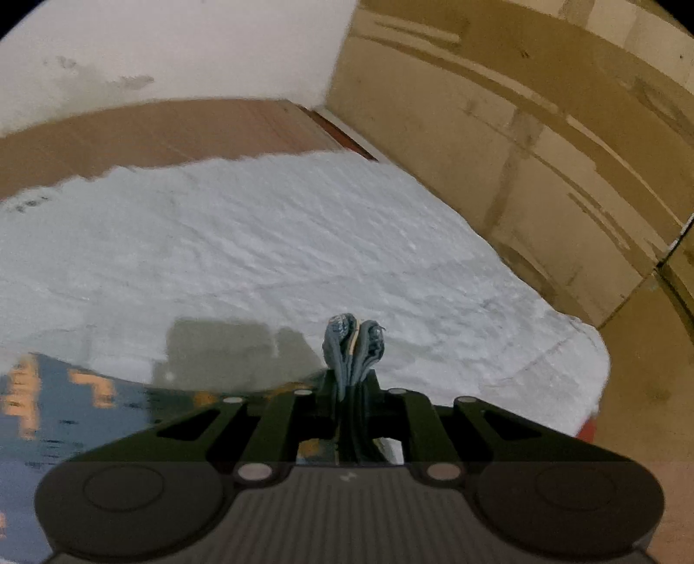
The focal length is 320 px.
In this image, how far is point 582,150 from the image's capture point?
0.472 meters

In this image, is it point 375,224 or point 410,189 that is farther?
point 410,189

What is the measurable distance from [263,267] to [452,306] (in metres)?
0.248

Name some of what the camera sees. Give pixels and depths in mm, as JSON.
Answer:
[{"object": "white quilted bed", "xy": [277, 260], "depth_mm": 377}]

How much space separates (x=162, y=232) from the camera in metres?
0.341

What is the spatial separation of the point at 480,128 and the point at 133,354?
0.825 m

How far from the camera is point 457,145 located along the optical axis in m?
0.739

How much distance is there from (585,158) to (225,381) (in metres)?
0.720

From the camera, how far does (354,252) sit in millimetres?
429

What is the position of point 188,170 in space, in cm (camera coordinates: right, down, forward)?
(-26.2, -21.0, 44.1)

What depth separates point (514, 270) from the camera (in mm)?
685

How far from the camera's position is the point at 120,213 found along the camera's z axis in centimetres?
34.3

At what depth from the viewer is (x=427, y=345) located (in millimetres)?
357

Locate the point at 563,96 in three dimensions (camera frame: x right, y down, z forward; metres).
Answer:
(0.453, -0.432, 0.462)

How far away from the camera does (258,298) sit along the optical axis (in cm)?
33.2

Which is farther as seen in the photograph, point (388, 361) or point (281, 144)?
point (281, 144)

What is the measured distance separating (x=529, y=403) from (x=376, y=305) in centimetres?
22.6

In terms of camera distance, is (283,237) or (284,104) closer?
(283,237)
